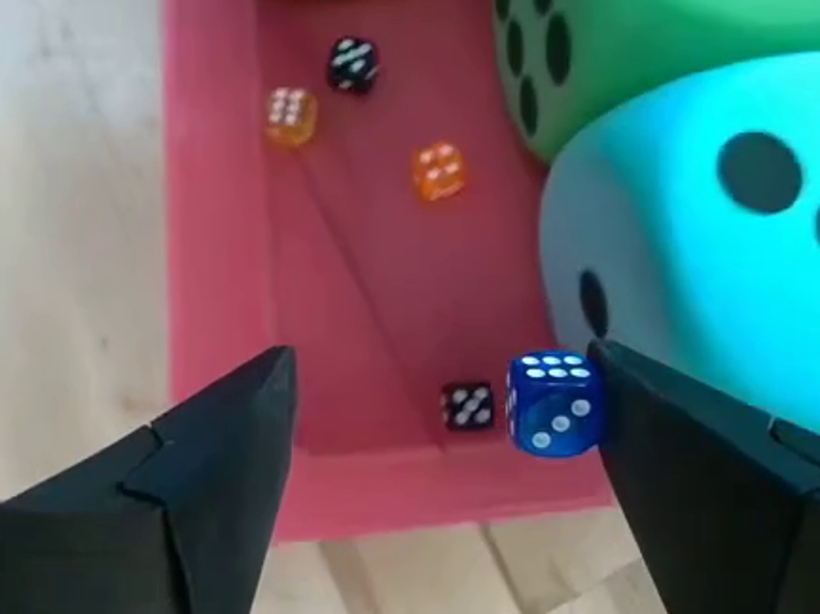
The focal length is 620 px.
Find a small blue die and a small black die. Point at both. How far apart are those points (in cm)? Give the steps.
Small blue die: at (555, 400), depth ≈ 9.9 cm
Small black die: at (468, 406), depth ≈ 18.2 cm
Gap across the image ≈ 1.9 cm
Depth gap = 18.2 - 9.9 = 8.3 cm
Straight-line distance = √(gap across the image² + depth gap²) = √(1.9² + 8.3²) = 8.5 cm
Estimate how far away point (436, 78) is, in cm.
21.0
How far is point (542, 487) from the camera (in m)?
0.181
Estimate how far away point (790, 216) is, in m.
0.118
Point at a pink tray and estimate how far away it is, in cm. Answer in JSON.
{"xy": [360, 486], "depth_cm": 18.1}
